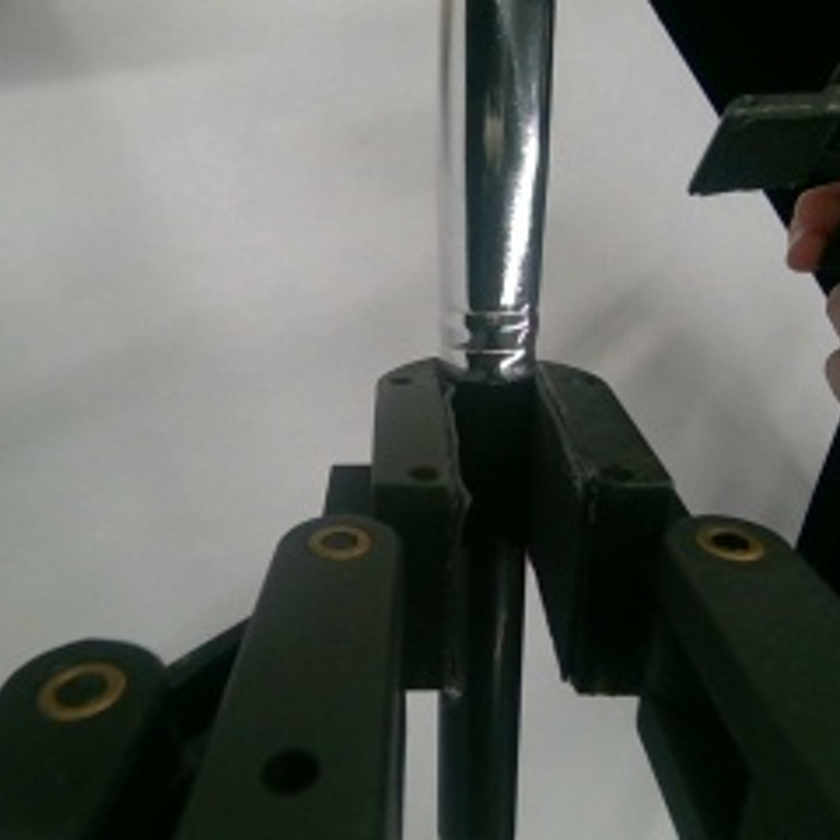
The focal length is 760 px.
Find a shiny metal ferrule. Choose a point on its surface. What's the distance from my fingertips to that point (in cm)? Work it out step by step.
Where the fingertips would meet: at (477, 433), depth: about 11.2 cm
Shiny metal ferrule: at (509, 145), depth: about 8.0 cm
Forward = object depth - fingertip depth = 8.0 - 11.2 = -3.2 cm
Right of the fingertips: about 0.1 cm
Down from the fingertips: about -3.1 cm
Straight-line distance = sqrt(forward^2 + right^2 + down^2) = sqrt((-3.2)^2 + 0.1^2 + (-3.1)^2) = 4.5 cm
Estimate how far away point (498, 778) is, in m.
0.097
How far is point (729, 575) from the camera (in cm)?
6.6
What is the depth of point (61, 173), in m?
0.167
